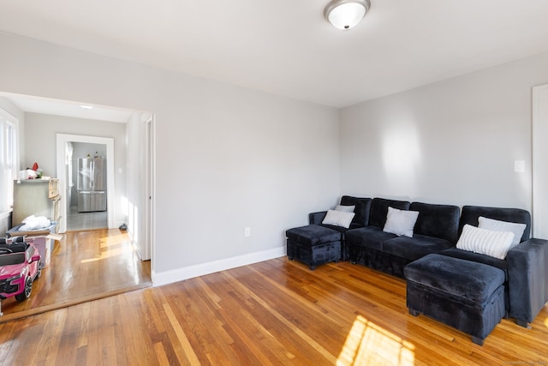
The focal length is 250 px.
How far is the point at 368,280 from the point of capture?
3.04 metres

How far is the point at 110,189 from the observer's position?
577cm

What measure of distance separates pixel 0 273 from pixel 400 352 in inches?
136

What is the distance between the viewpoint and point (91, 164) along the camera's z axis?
26.2 feet

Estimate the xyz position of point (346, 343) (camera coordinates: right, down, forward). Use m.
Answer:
(0.55, 1.23, 1.91)

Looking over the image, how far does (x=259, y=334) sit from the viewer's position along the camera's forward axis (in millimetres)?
2018

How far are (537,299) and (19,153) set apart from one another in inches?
292

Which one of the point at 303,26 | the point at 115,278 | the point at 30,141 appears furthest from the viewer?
the point at 30,141

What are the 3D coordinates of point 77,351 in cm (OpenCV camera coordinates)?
(-143, 123, 182)

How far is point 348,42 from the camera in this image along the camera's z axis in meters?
2.31

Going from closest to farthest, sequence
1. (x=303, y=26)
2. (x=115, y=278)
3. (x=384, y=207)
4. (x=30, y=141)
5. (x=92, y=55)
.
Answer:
(x=303, y=26) → (x=92, y=55) → (x=115, y=278) → (x=384, y=207) → (x=30, y=141)

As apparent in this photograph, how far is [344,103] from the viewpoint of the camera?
4.36 meters

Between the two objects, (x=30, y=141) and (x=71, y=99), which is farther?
(x=30, y=141)

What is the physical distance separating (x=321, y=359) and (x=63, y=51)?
345 cm

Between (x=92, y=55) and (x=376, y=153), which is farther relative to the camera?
(x=376, y=153)

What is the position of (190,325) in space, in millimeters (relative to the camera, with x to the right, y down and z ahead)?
(-717, 1221, 2143)

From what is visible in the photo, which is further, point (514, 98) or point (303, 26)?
point (514, 98)

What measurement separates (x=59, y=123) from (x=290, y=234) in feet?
17.7

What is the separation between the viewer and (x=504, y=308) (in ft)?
7.14

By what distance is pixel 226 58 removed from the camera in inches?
103

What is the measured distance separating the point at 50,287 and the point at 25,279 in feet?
1.43

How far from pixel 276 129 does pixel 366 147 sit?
1594 mm

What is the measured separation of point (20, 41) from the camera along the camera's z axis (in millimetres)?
2182
